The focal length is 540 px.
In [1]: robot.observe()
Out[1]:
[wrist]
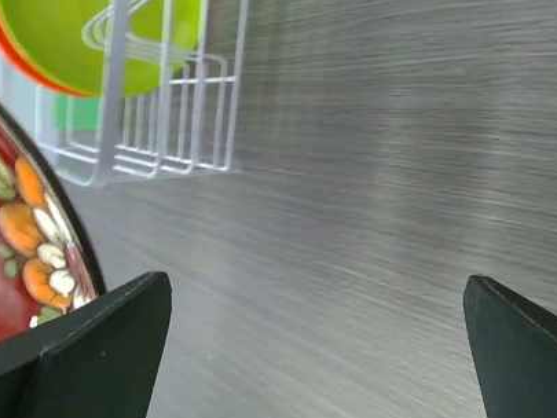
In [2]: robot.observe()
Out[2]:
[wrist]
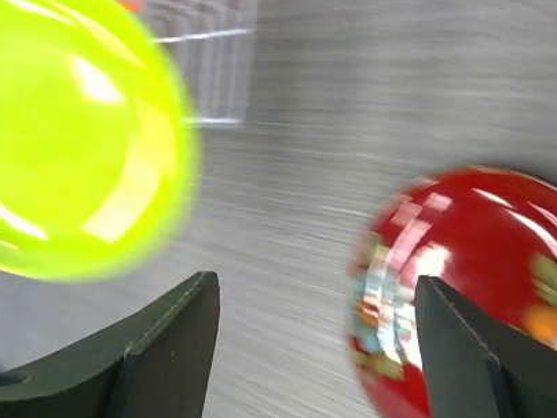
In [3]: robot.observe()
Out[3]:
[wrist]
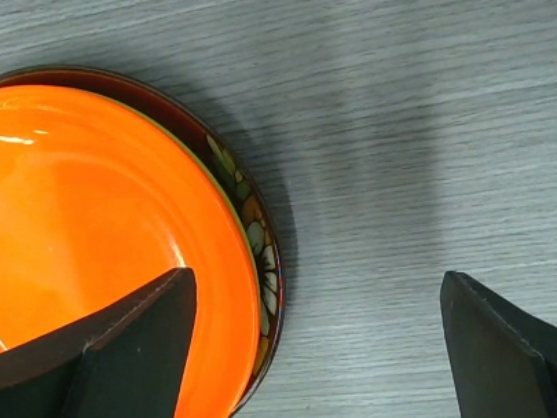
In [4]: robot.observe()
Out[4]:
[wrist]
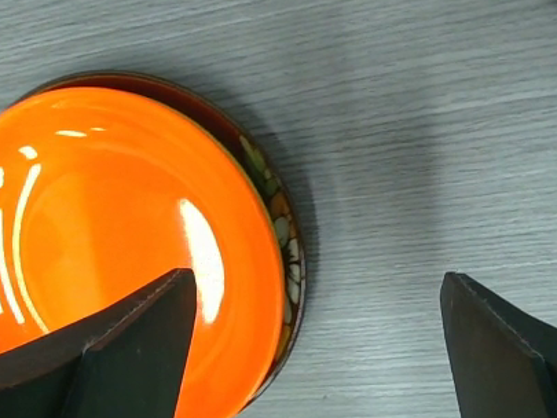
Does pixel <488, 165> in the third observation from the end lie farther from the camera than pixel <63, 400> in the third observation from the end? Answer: Yes.
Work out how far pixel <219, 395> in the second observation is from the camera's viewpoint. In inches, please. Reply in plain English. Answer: Measured from the camera, pixel <219, 395> in the second observation is 16.2in away.
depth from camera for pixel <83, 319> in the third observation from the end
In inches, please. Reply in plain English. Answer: The depth at pixel <83, 319> in the third observation from the end is 21.5in.
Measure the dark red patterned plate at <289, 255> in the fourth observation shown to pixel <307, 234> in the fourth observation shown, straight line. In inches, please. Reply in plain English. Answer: Pixel <307, 234> in the fourth observation shown lies at a distance from the dark red patterned plate at <289, 255> in the fourth observation shown of about 0.8in.
